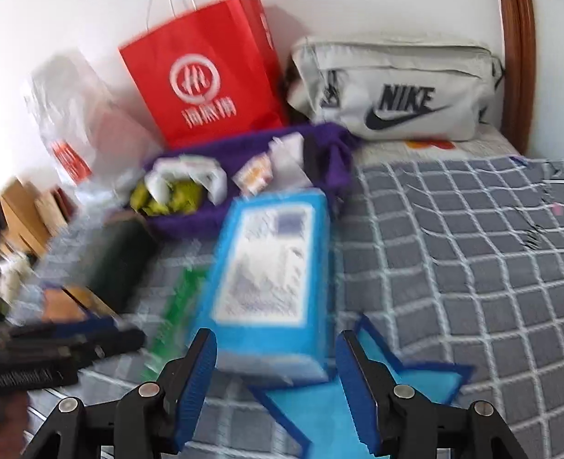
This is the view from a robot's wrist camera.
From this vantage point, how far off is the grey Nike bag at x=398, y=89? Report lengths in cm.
35.8 centimetres
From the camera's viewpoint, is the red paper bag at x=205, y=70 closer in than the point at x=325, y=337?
no
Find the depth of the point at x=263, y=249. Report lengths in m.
0.223 metres
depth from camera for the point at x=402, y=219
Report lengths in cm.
28.6 centimetres
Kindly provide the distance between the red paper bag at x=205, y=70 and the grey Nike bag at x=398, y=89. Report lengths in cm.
29.5 centimetres
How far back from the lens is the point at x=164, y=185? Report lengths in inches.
14.4 inches
